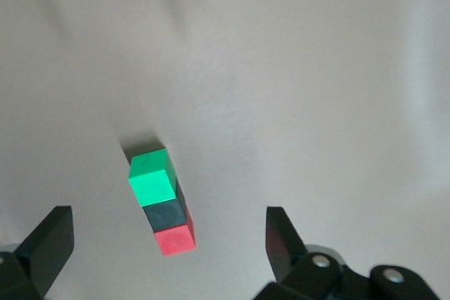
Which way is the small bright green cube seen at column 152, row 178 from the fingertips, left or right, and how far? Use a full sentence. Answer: Measured sideways from the fingers, the position of the small bright green cube seen at column 152, row 178 is 0.021 metres to the left.
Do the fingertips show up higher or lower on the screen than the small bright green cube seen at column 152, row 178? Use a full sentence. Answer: The fingertips are lower in the photo.
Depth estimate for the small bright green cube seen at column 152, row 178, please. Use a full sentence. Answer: Seen from the camera, the small bright green cube seen at column 152, row 178 lies at a depth of 0.267 metres.
